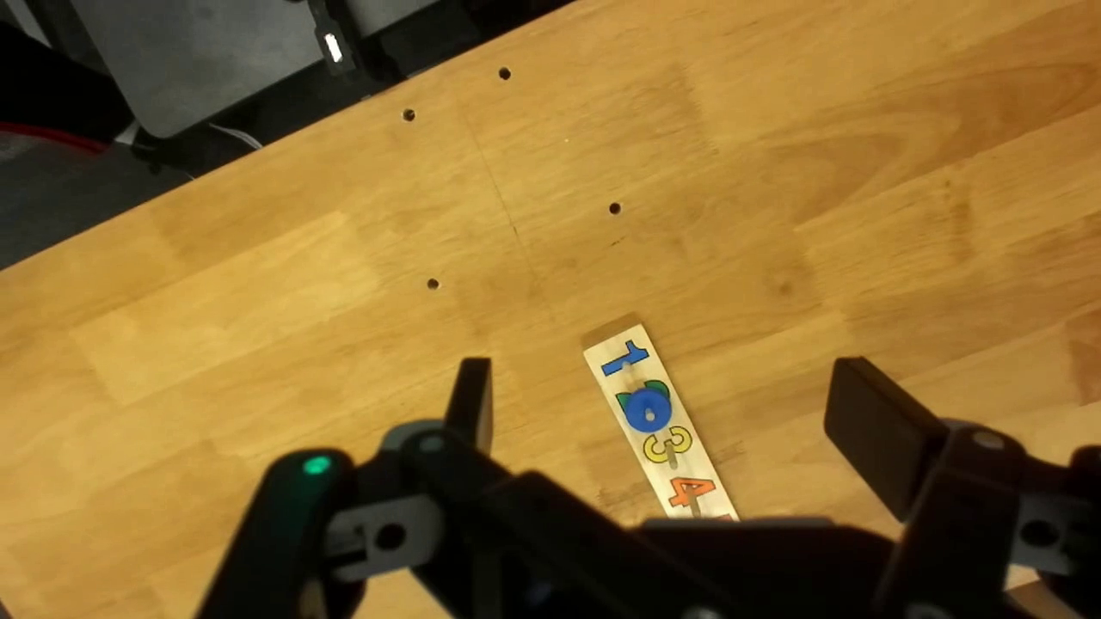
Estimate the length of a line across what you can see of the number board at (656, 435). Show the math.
Real size: about 5.3 cm
Endpoints: (632, 448), (689, 420)
Size in the image = sqrt((689 - 632)^2 + (448 - 420)^2) = 64 px
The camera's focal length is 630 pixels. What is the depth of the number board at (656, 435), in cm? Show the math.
Depth = focal length * real size / size in the image = 630 * 5.3 / 64 = 52.2 cm
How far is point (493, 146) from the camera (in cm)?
48.4
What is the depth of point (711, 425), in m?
0.524
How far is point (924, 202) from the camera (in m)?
0.476
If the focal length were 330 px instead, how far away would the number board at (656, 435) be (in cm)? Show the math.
Depth = focal length * real size / size in the image = 330 * 5.3 / 64 = 27.3 cm
